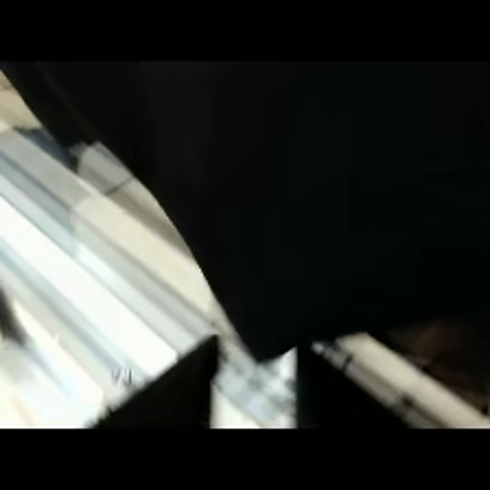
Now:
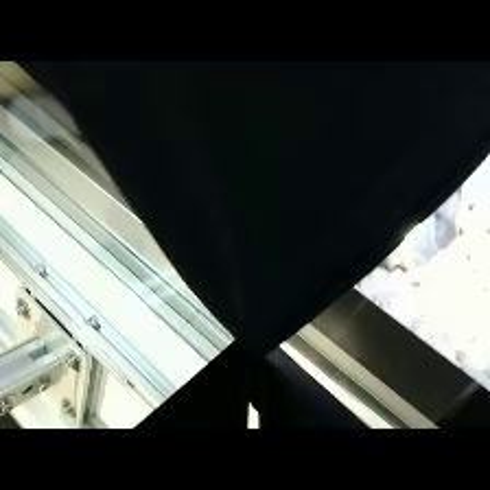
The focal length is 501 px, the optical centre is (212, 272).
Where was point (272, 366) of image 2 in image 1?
on the gripper
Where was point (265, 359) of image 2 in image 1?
on the gripper
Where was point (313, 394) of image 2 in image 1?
on the gripper
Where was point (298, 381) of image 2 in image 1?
on the gripper
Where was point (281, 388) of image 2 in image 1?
on the gripper
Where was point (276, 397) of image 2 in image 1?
on the gripper
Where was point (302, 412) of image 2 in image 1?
on the gripper
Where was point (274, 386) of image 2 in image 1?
on the gripper
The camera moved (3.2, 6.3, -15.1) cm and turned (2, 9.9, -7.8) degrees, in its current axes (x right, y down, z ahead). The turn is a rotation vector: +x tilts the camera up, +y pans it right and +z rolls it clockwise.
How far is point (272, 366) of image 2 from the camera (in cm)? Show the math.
Match in image 1: it moves with the camera, so can't triangulate
Estimated depth ≈ 13.6 cm
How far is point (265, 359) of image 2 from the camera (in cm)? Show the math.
Match in image 1: it moves with the camera, so can't triangulate
Estimated depth ≈ 14.2 cm
